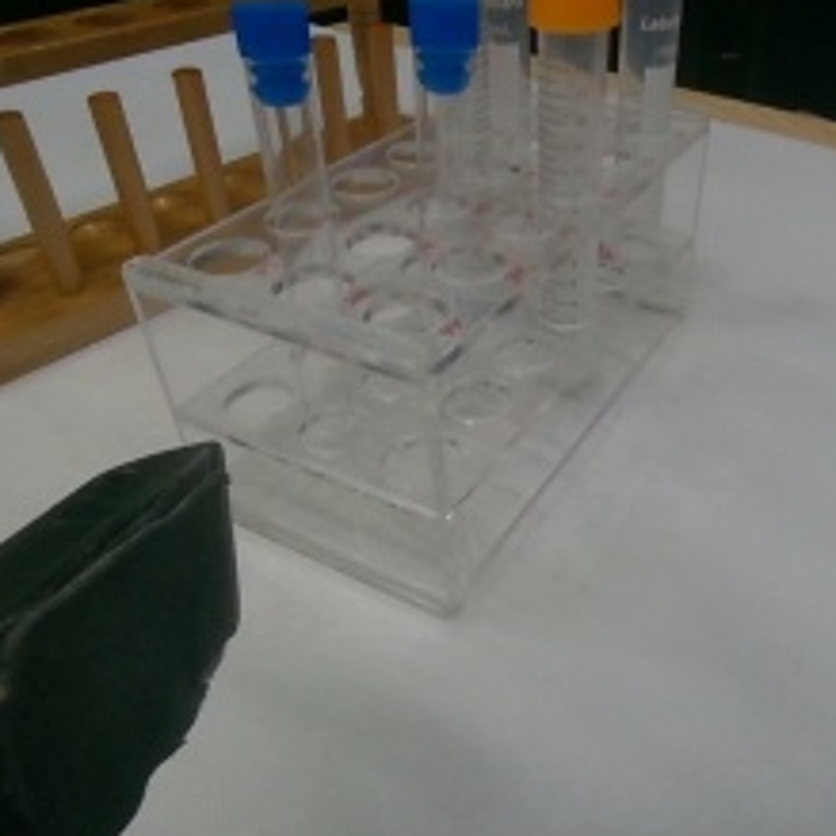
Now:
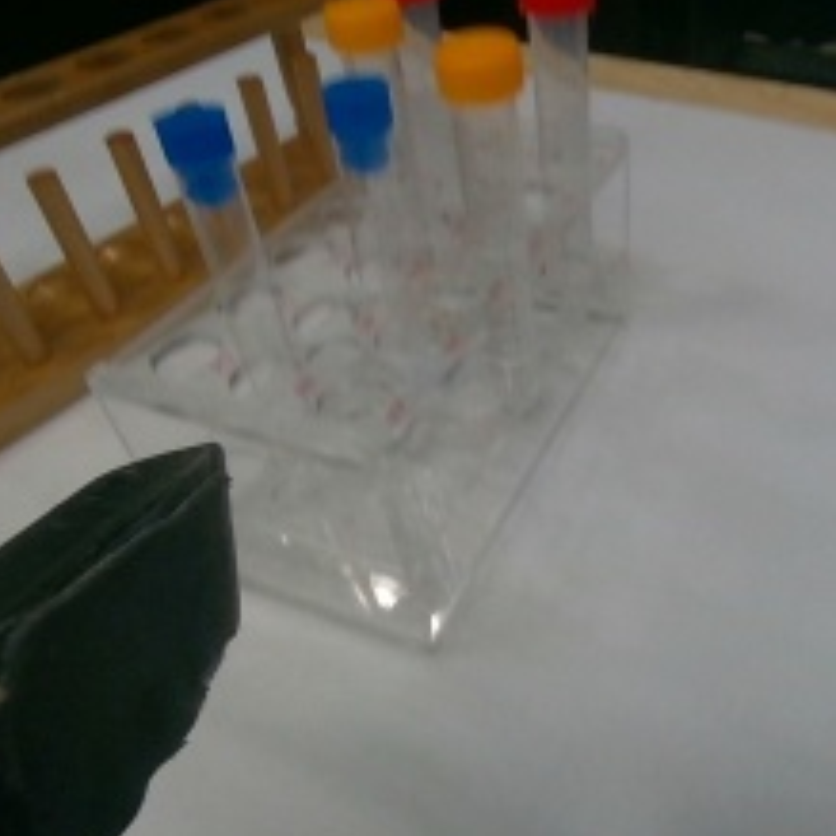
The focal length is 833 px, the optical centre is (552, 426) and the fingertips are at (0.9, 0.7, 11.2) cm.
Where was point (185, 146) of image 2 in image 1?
[263, 31]
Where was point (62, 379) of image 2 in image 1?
[95, 310]
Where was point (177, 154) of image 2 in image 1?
[253, 41]
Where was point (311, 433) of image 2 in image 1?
[357, 337]
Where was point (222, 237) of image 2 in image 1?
[284, 149]
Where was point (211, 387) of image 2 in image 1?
[255, 288]
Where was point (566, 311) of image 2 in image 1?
[625, 295]
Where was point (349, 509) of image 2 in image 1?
[382, 449]
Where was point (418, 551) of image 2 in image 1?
[453, 501]
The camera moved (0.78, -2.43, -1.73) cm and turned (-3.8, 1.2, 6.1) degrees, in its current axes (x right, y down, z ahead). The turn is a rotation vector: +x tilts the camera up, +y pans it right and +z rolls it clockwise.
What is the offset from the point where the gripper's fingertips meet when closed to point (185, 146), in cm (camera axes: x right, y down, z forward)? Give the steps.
In image 1: (263, 31)
Lens distortion: small
With the camera's turn undone = (263, 31) rotated by (3.8, -1.2, -6.1) degrees = (188, -7)
Shift in y = -7 - 146 = -153 px
Pixels from centre = -7 - 426 = -433 px
Depth = (focal length * move down - pixels from centre * move ahead) / shift = (833 * (-2.43) - (-433) * (-1.73)) / (-153) = (-2024.19 - 749.09) / (-153) = -2773.28 / (-153) = 18.1 cm
Right of the camera = (x - centre x) * depth / focal length = (185 - 552) * 18.1 / 833 = -8.0 cm
Down from the camera = (y - centre y) * depth / focal length = (146 - 426) * 18.1 / 833 = -6.1 cm
Offset = (right, down, depth) - fingertips = (-8.0, -6.1, 18.1) - (0.9, 0.7, 11.2) = (-8.9, -6.8, 6.9) cm
Between the fingers? no
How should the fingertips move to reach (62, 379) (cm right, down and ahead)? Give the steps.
In image 1: (95, 310)
Lens distortion: small
With the camera's turn undone = (95, 310) rotated by (3.8, -1.2, -6.1) degrees = (55, 303)
Shift in y = 303 - 379 = -76 px
Pixels from centre = 303 - 426 = -123 px
Depth = (focal length * move down - pixels from centre * move ahead) / shift = (833 * (-2.43) - (-123) * (-1.73)) / (-76) = (-2024.19 - 212.79) / (-76) = -2236.98 / (-76) = 29.4 cm
Right of the camera: about -17.5 cm
Down from the camera: about -1.7 cm
Offset = (right, down, depth) - fingertips = (-17.5, -1.7, 29.4) - (0.9, 0.7, 11.2) = (-18.4, -2.4, 18.2) cm
Between the fingers? no
